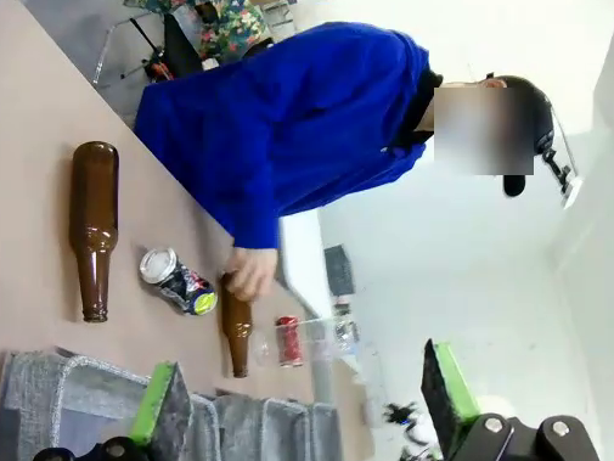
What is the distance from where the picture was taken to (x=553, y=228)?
3514 millimetres

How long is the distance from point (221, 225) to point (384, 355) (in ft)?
10.42

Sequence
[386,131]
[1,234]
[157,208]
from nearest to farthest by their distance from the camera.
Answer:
[1,234]
[157,208]
[386,131]

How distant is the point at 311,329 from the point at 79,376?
1.859 feet

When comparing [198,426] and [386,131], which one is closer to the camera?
[198,426]

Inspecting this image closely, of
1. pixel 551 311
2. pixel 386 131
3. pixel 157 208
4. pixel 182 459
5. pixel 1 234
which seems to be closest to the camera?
pixel 1 234

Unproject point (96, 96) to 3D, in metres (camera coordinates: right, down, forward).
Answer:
(-0.277, -0.180, 0.522)

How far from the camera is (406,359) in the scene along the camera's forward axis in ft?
11.96

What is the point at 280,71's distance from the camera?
0.72m

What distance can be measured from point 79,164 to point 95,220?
66 mm

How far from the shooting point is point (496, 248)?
378.5cm

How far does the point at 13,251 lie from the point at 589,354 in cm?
397.1

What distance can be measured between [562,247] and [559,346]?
86.6cm

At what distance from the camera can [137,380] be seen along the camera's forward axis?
371 mm

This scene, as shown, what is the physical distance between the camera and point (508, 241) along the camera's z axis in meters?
3.70

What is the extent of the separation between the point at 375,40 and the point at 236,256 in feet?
1.50

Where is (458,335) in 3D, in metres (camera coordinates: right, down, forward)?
(1.319, 0.895, 3.595)

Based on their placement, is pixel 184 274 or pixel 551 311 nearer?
pixel 184 274

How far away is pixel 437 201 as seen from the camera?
3.62 metres

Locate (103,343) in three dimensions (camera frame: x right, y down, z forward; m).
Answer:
(-0.226, 0.125, 0.445)

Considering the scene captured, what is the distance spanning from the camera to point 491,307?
3621mm

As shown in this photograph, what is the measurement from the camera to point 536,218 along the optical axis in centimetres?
350.1

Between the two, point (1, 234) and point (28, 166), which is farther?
point (28, 166)
